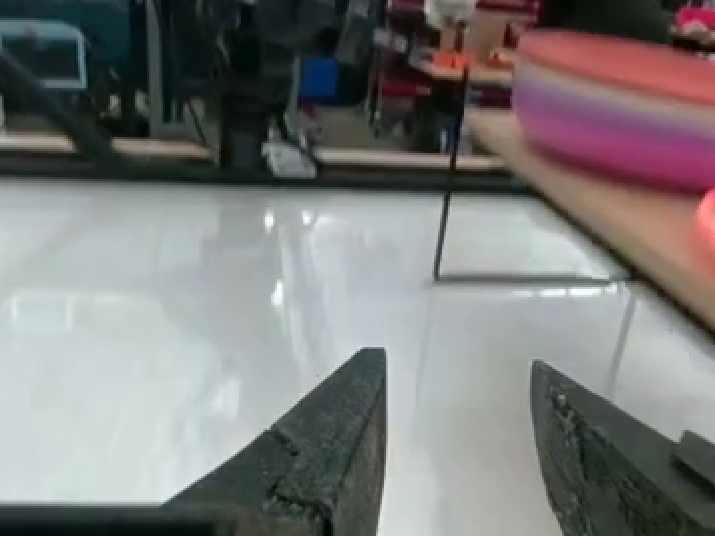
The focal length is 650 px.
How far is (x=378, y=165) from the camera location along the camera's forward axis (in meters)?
0.799

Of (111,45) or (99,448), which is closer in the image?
(99,448)

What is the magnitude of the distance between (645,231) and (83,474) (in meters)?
0.288

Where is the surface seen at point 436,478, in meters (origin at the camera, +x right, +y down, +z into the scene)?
(0.042, 0.110, 0.339)

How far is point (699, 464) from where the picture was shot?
2.54 inches

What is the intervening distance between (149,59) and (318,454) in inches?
112.26

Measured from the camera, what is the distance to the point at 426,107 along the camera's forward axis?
3.085 m

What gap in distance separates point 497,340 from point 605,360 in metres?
0.079

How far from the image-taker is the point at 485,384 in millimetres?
422

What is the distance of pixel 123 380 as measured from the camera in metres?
0.392

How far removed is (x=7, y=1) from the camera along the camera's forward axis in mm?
2327

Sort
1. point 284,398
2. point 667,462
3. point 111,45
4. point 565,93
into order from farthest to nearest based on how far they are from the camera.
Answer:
point 111,45 > point 284,398 > point 565,93 > point 667,462

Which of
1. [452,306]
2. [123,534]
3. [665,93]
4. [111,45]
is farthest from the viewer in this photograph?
[111,45]

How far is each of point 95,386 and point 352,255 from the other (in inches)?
10.29

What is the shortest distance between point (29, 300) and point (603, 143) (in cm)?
39.3

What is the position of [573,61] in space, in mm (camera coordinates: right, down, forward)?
(120, -115, 354)

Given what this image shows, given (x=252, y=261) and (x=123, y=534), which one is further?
(x=252, y=261)

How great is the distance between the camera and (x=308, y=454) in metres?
0.069

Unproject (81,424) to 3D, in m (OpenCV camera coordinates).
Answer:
(-0.147, 0.084, 0.354)

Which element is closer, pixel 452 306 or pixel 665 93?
pixel 665 93

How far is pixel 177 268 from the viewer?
1.747 ft

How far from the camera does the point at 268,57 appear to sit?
26.29 inches

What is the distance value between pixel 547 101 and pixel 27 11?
8.250ft
